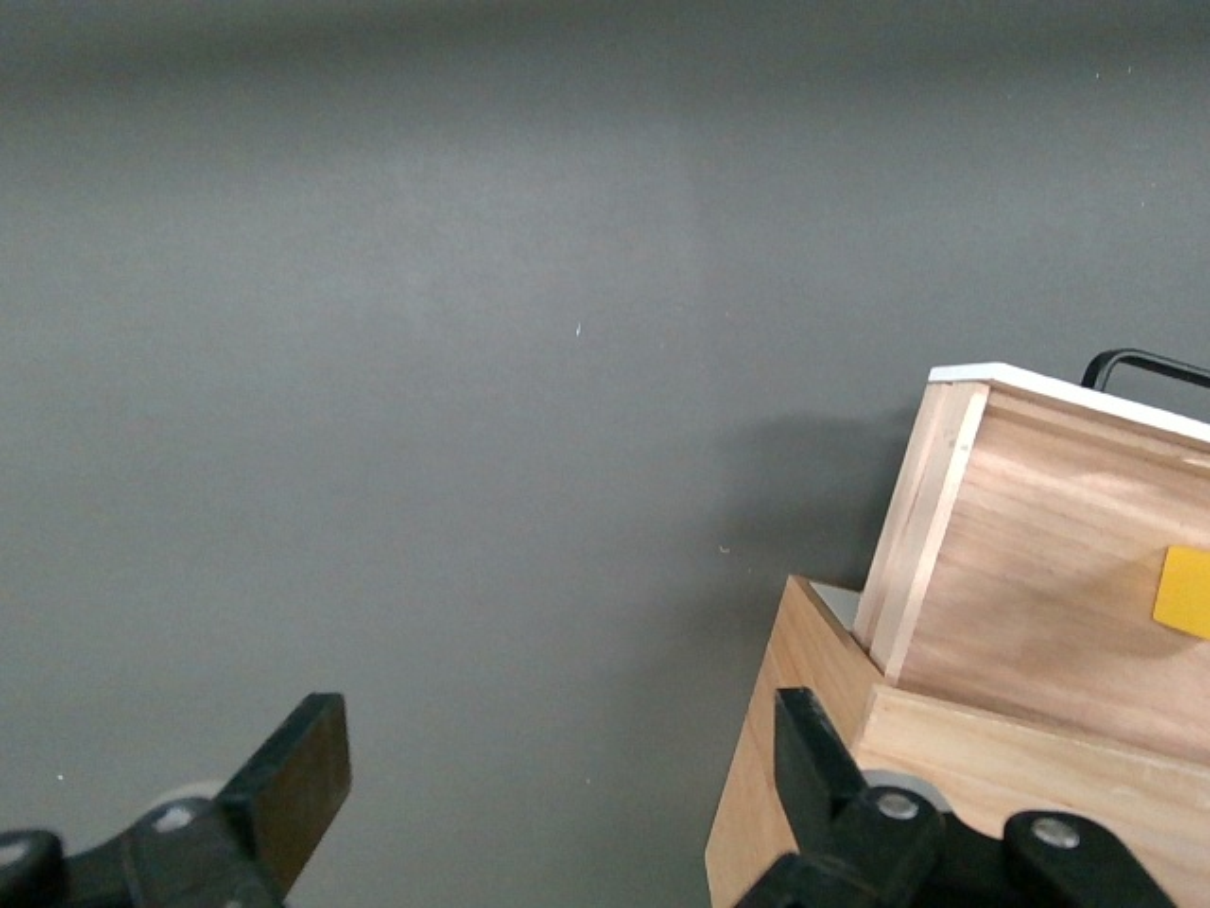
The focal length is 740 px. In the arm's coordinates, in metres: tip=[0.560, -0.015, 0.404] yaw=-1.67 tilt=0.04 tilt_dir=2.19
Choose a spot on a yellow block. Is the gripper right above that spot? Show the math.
Yellow block: at (1182, 600)
Where the gripper would land: (616, 479)
Offset right in the picture ≈ 0.343 m
Offset up in the picture ≈ -0.059 m
Picture right, in the arm's axes = (cos(yaw), sin(yaw)) = (cos(-1.67), sin(-1.67)) = (-0.099, -0.995)
Picture up, in the arm's axes = (-sin(yaw), cos(yaw)) = (0.995, -0.099)
Move = offset right * picture right + offset up * picture up = 0.343 * (-0.099, -0.995) + (-0.059) * (0.995, -0.099) = (-0.093, -0.335) m
Target = tip + move = (0.560, -0.015) + (-0.093, -0.335) = (0.467, -0.350) m
Distance to move = sqrt((-0.093)^2 + (-0.335)^2) = 0.348 m
Lined up (within 0.02 m)? 0.348 >= 0.02, so no
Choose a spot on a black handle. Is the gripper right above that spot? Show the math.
Black handle: at (1158, 364)
Where the gripper would land: (616, 479)
Offset right in the picture ≈ 0.312 m
Offset up in the picture ≈ 0.081 m
Picture right, in the arm's axes = (cos(yaw), sin(yaw)) = (cos(-1.67), sin(-1.67)) = (-0.099, -0.995)
Picture up, in the arm's axes = (-sin(yaw), cos(yaw)) = (0.995, -0.099)
Move = offset right * picture right + offset up * picture up = 0.312 * (-0.099, -0.995) + 0.081 * (0.995, -0.099) = (0.050, -0.318) m
Target = tip + move = (0.560, -0.015) + (0.050, -0.318) = (0.610, -0.333) m
Distance to move = sqrt(0.050^2 + (-0.318)^2) = 0.322 m
Lined up (within 0.02 m)? 0.322 >= 0.02, so no
